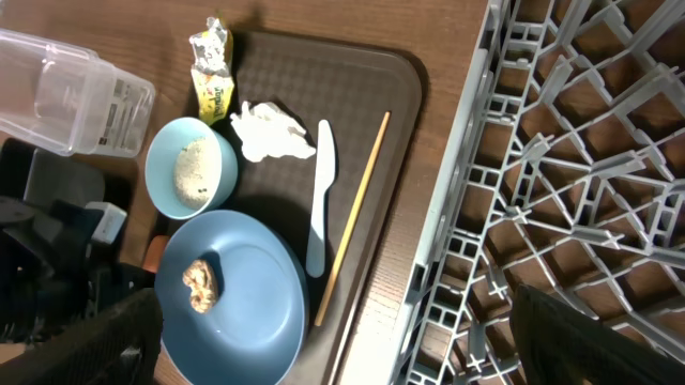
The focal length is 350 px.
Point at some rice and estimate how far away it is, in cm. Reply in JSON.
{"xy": [198, 160], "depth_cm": 43.7}
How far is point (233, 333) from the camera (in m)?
0.415
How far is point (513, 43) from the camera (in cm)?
31.0
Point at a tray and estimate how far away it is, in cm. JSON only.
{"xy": [334, 81], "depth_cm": 38.7}
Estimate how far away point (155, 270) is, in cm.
43.2
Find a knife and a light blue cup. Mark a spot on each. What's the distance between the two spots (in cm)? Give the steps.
Knife: at (324, 176), depth: about 37.9 cm
Light blue cup: at (184, 129), depth: about 42.1 cm
Difference in the image plane: about 18.2 cm
Depth difference = 42.1 - 37.9 = 4.2 cm
Straight-line distance = sqrt(difference in the image plane^2 + depth difference^2) = sqrt(18.2^2 + 4.2^2) = 18.7 cm
